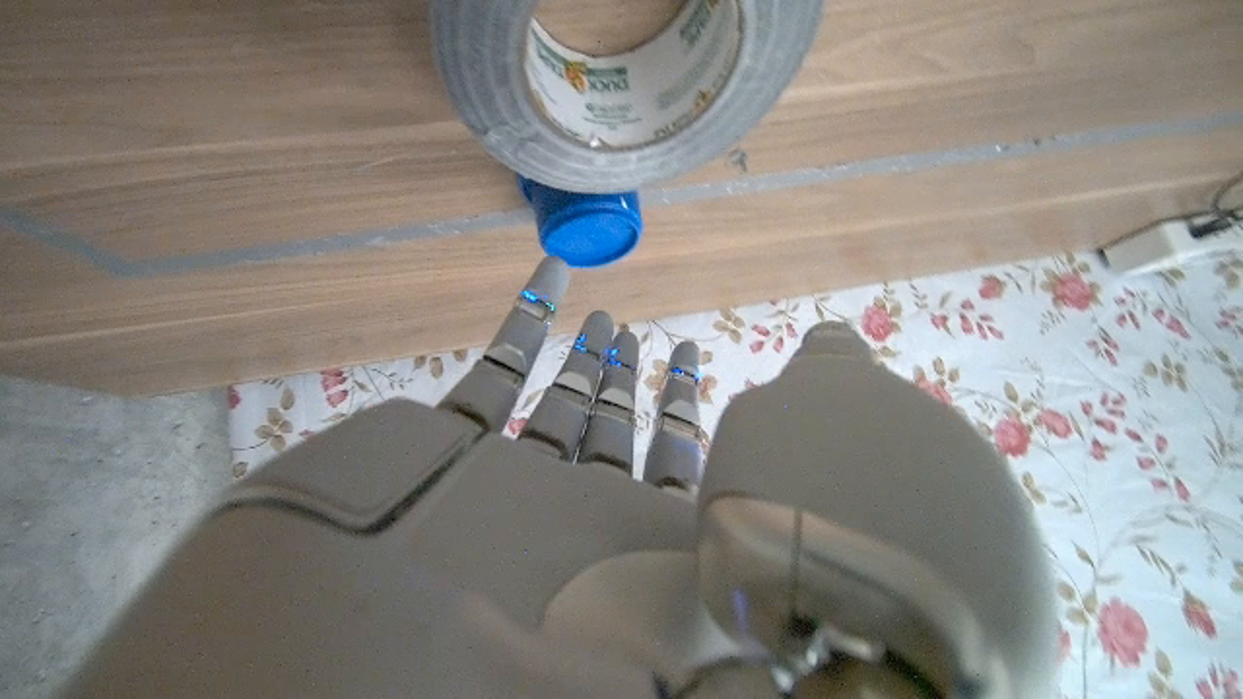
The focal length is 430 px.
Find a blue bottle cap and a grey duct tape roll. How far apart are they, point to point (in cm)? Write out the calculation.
Blue bottle cap: at (589, 222), depth ≈ 25.0 cm
Grey duct tape roll: at (610, 72), depth ≈ 20.4 cm
Offset across the image ≈ 5.3 cm
Depth offset = 25.0 - 20.4 = 4.6 cm
Distance = sqrt(offset across the image^2 + depth offset^2) = sqrt(5.3^2 + 4.6^2) = 7.0 cm
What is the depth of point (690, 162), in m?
0.208
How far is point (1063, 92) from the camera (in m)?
0.295
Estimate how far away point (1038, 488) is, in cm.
55.2
